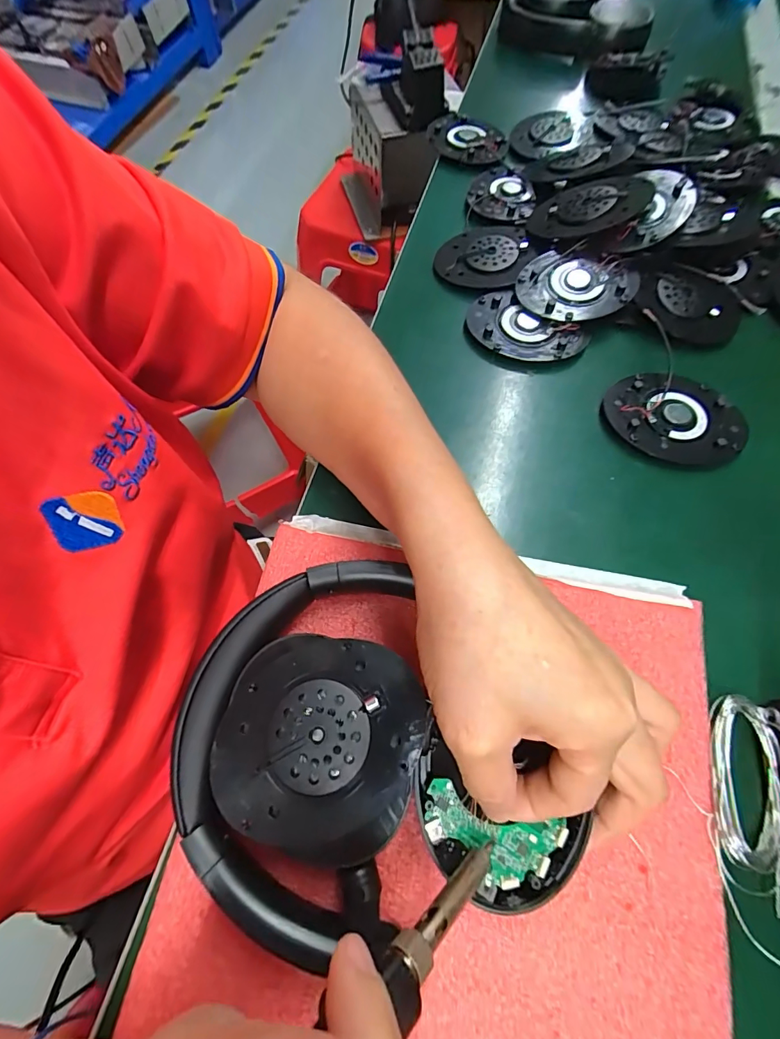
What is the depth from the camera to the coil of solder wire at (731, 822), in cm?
18.9
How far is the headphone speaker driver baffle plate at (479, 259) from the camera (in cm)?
34.6
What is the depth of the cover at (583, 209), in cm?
33.4
